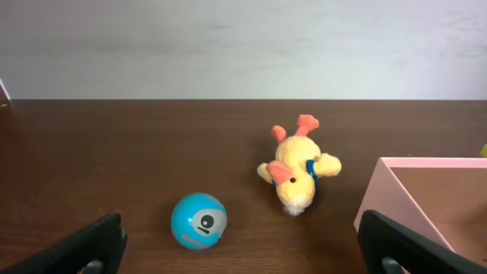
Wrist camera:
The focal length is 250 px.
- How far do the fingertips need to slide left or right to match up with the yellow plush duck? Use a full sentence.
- The left/right gap between the gripper fingers and the yellow plush duck measures 7.6cm right.
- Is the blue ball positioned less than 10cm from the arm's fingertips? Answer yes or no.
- No.
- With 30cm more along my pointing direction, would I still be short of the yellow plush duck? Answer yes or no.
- No.
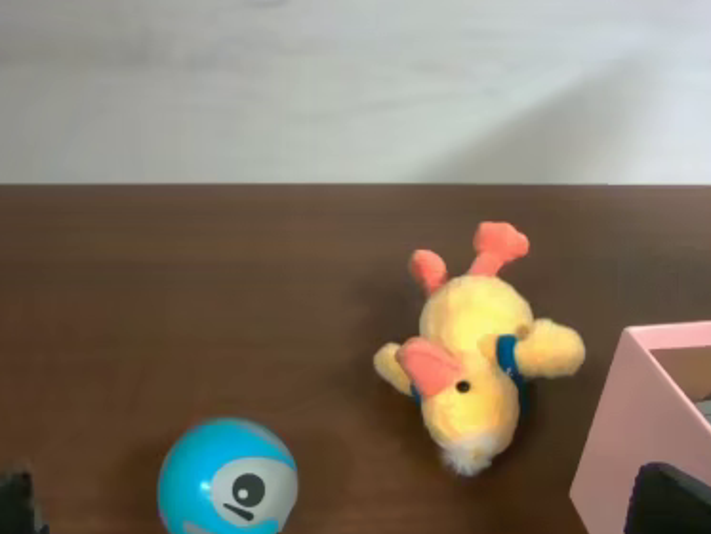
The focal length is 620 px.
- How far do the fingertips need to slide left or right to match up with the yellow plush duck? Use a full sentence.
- The left/right gap between the gripper fingers and the yellow plush duck measures 7.6cm right.
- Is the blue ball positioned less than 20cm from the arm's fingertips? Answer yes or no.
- Yes.
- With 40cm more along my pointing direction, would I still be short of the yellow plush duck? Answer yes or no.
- No.
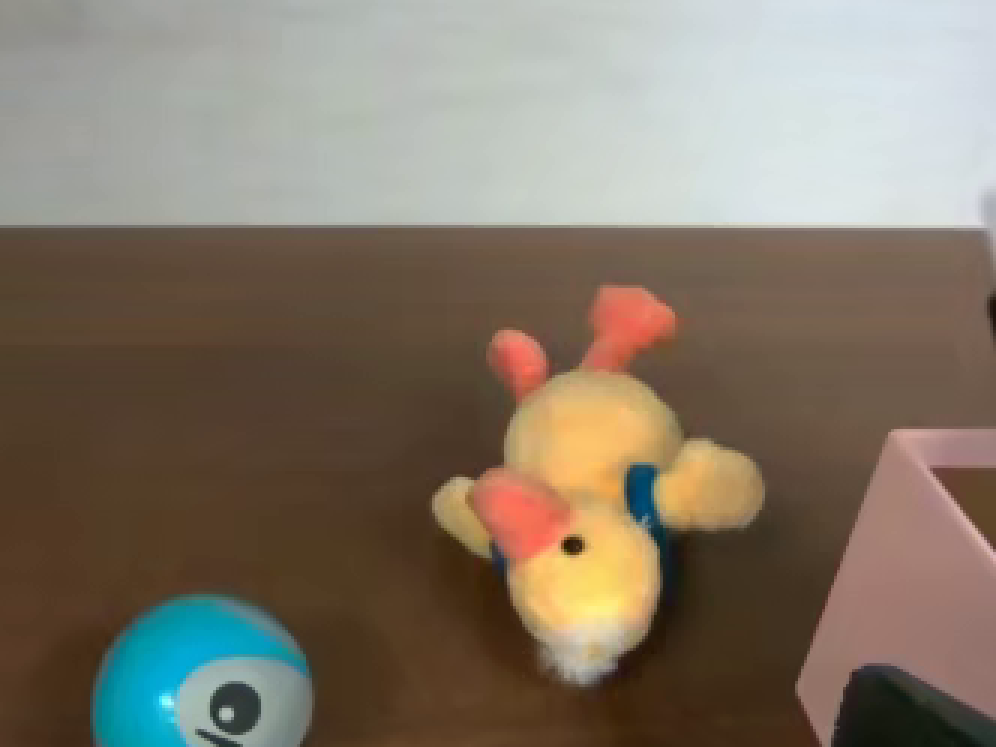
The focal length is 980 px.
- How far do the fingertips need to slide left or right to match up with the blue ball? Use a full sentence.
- The left/right gap between the gripper fingers and the blue ball measures 4.4cm left.
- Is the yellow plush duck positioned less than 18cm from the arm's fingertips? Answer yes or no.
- No.
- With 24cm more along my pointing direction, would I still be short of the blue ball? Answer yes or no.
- No.
